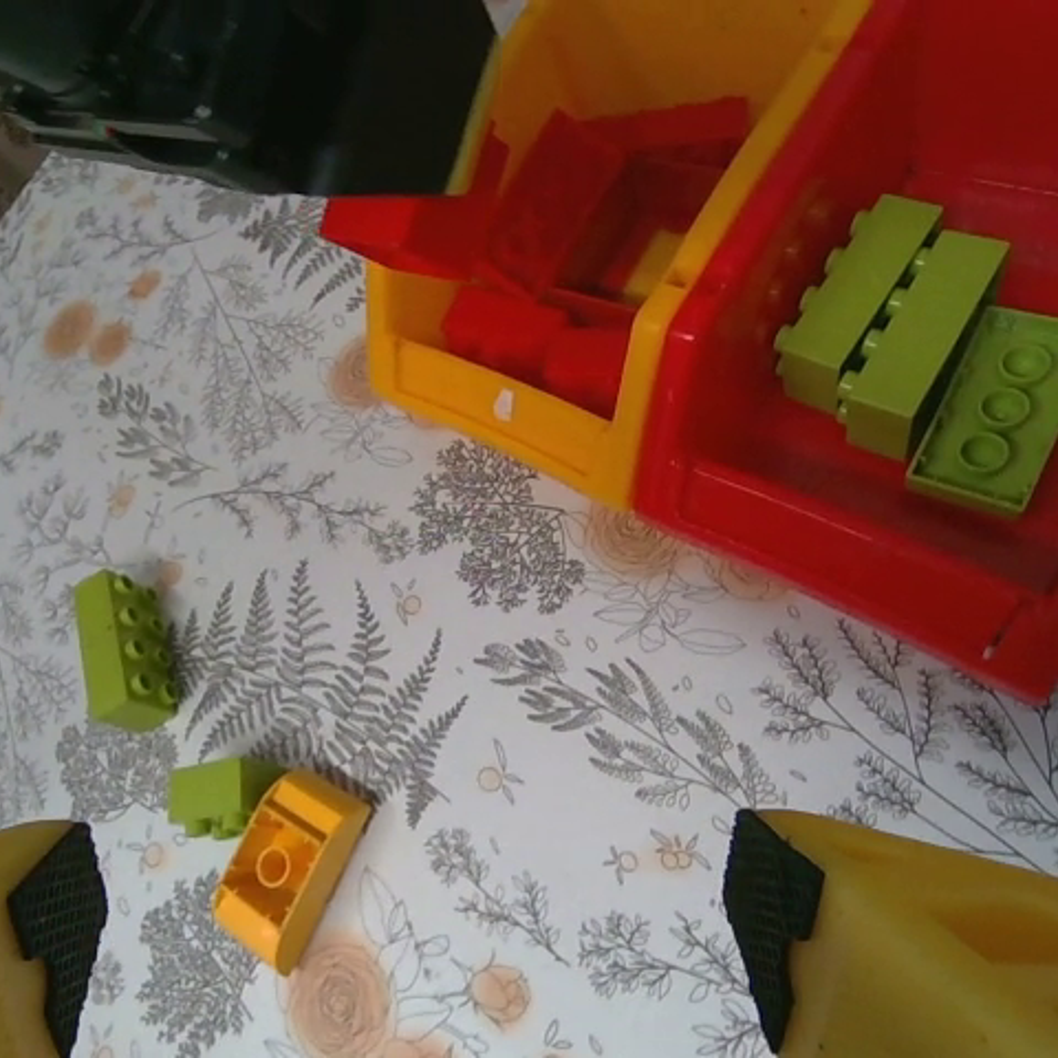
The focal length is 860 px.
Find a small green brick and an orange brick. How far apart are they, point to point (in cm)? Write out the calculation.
Small green brick: at (221, 790), depth ~ 30.2 cm
Orange brick: at (289, 862), depth ~ 29.2 cm
Difference in the image plane ~ 3.3 cm
Depth difference = 30.2 - 29.2 = 1.0 cm
Total distance = sqrt(difference in the image plane**2 + depth difference**2) = sqrt(3.3**2 + 1.0**2) = 3.4 cm
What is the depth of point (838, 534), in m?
0.234
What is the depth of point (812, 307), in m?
0.272
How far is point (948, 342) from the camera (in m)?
0.250
